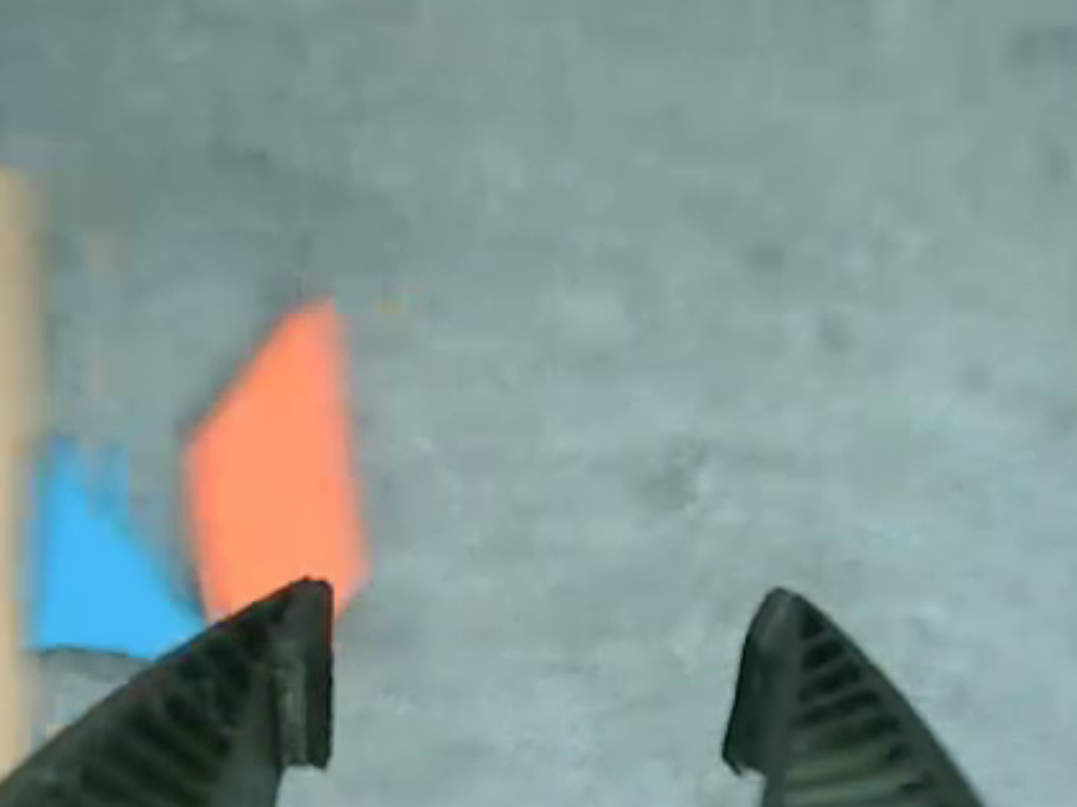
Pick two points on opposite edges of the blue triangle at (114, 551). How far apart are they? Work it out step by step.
Actual size ≈ 3.5 cm
Opposite edges: (114, 453), (114, 651)
Size in pixels = 651 − 453 = 198 px
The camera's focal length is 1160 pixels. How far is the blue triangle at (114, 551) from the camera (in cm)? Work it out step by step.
Distance from the camera = focal length × actual size ÷ size in pixels = 1160 × 3.5 ÷ 198 = 20.5 cm
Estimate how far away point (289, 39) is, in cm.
20.4
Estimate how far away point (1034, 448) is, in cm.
20.9
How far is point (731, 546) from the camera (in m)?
0.21
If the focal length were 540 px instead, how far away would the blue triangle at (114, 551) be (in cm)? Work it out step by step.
Distance from the camera = focal length × actual size ÷ size in pixels = 540 × 3.5 ÷ 198 = 9.5 cm
